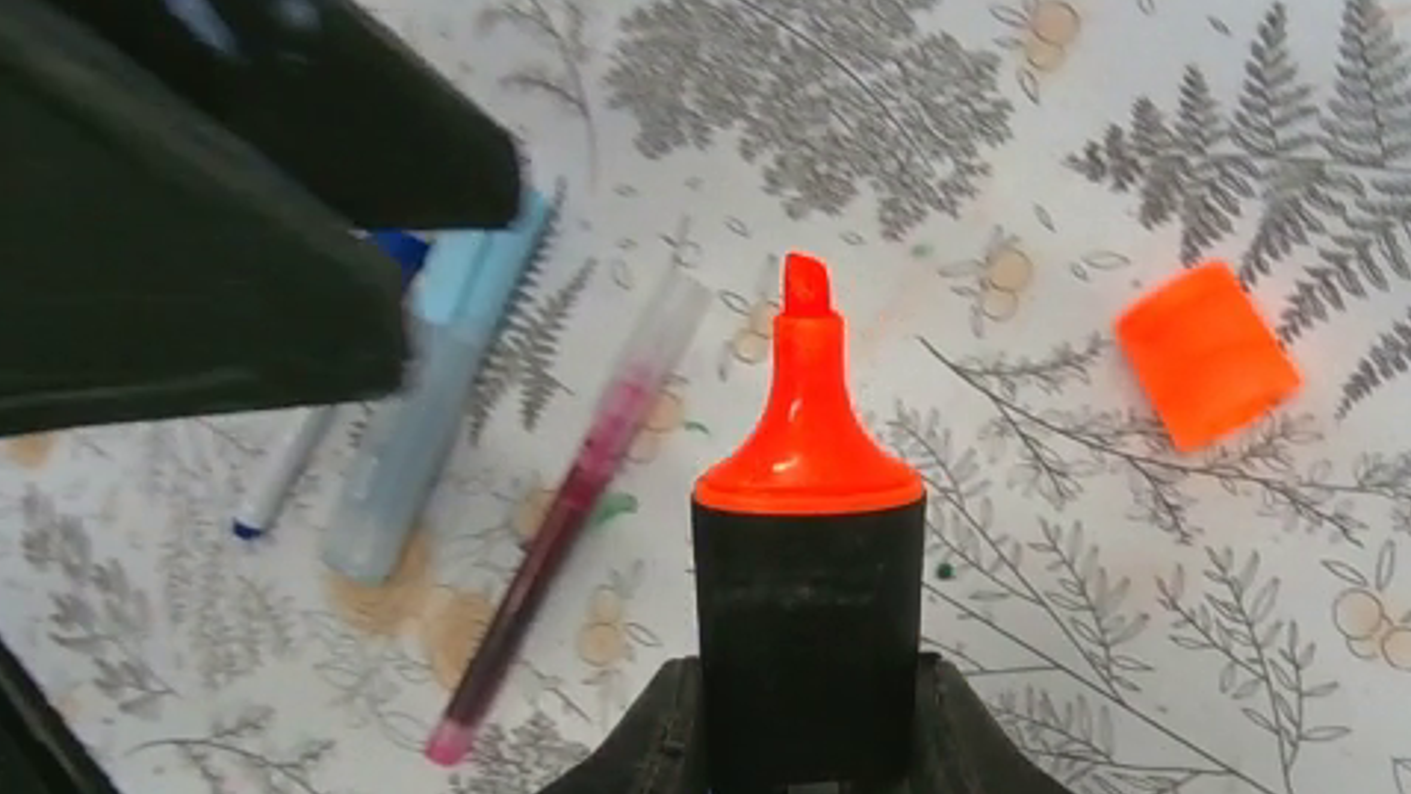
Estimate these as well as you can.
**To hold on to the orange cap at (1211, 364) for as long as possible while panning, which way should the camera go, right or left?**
right

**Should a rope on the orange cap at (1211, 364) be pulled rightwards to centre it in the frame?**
no

